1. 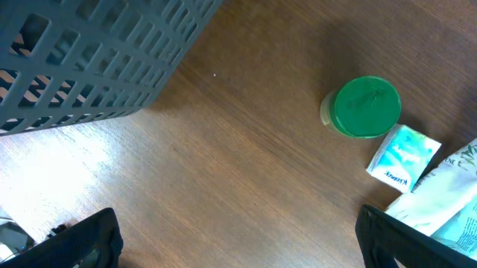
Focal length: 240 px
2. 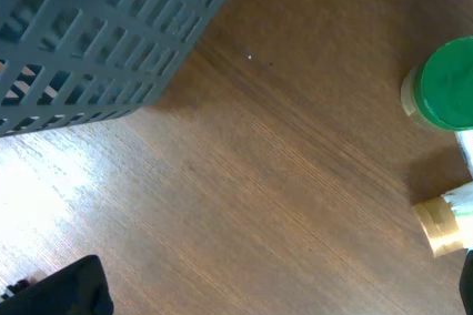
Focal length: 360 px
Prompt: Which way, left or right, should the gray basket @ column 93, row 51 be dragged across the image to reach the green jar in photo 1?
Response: right

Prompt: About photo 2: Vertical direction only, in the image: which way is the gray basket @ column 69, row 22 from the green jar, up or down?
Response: up

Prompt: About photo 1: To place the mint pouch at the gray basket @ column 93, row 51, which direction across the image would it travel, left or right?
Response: left

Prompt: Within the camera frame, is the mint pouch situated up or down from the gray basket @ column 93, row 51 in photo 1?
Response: down

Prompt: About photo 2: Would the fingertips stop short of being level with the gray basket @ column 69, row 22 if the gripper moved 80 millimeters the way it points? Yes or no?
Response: Yes.

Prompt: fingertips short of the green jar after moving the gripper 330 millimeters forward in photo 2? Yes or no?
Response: No.

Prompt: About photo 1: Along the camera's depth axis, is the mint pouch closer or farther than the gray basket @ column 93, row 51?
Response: farther

